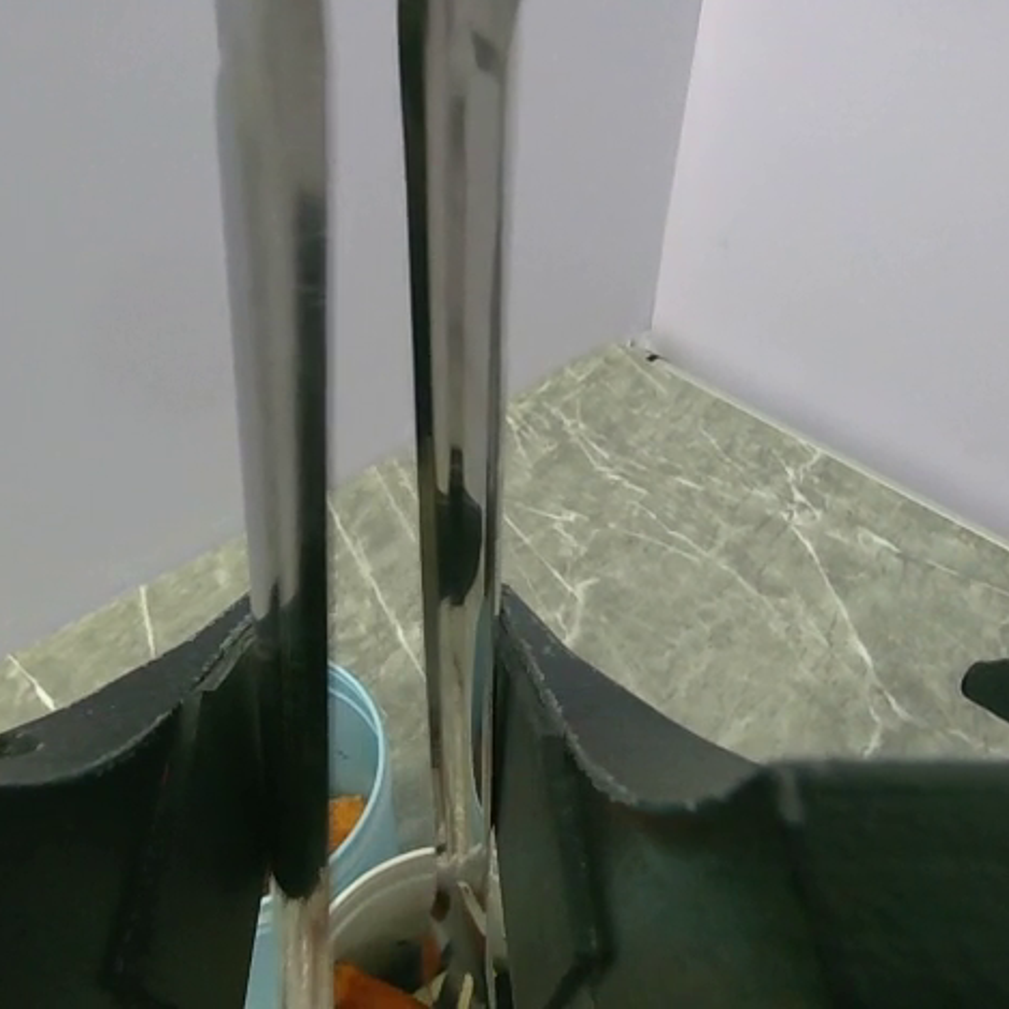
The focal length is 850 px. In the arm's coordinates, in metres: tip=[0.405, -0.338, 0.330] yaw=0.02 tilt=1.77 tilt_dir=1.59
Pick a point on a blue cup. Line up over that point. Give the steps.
Blue cup: at (360, 751)
Going straight down, the gripper lands: below the picture
Offset right in the picture ≈ -0.026 m
Offset up in the picture ≈ 0.098 m
Picture right, in the arm's axes = (cos(yaw), sin(yaw)) = (cos(0.02), sin(0.02)) = (1.000, 0.020)
Picture up, in the arm's axes = (-sin(yaw), cos(yaw)) = (-0.020, 1.000)
Move = offset right · picture right + offset up · picture up = -0.026 · (1.000, 0.020) + 0.098 · (-0.020, 1.000) = (-0.028, 0.097) m
New position = tip + move = (0.405, -0.338) + (-0.028, 0.097) = (0.377, -0.241) m
Length of the move = √((-0.028)² + 0.097²) = 0.101 m
Lined up before the move (within 0.02 m)? 0.101 ≥ 0.02, so no
